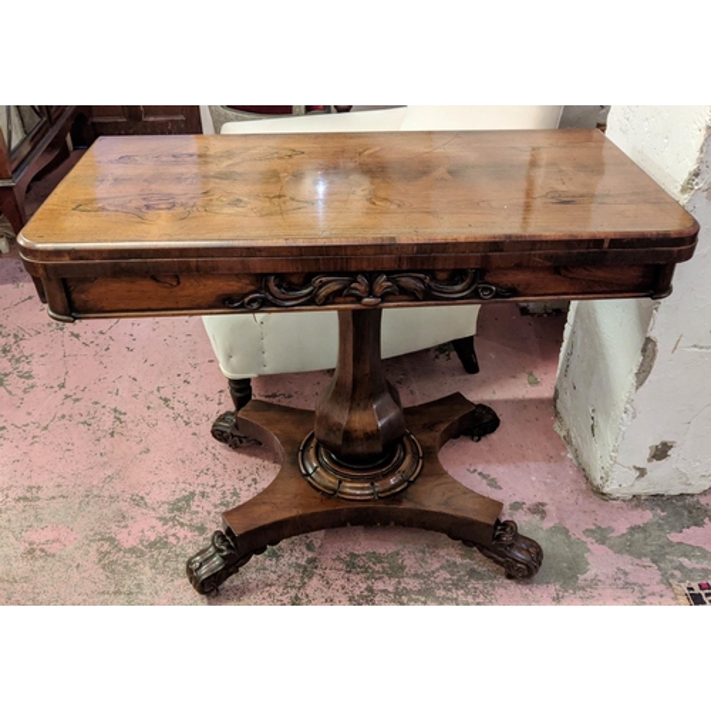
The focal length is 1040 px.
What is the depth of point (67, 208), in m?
1.446
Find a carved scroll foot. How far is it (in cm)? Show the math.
Position in the image: (216, 563)
Edges: (191, 583), (265, 546)
Apparent span = √((265 - 191)² + (583 - 546)²) = 83 px
True span ≈ 13.5 cm
Distance = focal length · true span / apparent span = 1040 · 13.5 / 83 = 169.2 cm
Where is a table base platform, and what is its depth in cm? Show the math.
Position in the image: (334, 511)
Edges: (223, 514), (499, 502)
Apparent span = √((499 - 223)² + (514 - 502)²) = 276 px
True span ≈ 46.6 cm
Distance = focal length · true span / apparent span = 1040 · 46.6 / 276 = 175.6 cm
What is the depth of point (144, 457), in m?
1.973
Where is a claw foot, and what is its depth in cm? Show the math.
Position in the image: (514, 552)
Edges: (494, 535), (536, 572)
Apparent span = √((536 - 494)² + (572 - 535)²) = 56 px
True span ≈ 9.4 cm
Distance = focal length · true span / apparent span = 1040 · 9.4 / 56 = 174.6 cm
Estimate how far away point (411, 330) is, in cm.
204.1
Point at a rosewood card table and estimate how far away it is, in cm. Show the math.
Position in the image: (354, 268)
Edges: (41, 290), (667, 285)
Apparent span = √((667 - 41)² + (290 - 285)²) = 626 px
True span ≈ 88.9 cm
Distance = focal length · true span / apparent span = 1040 · 88.9 / 626 = 147.7 cm
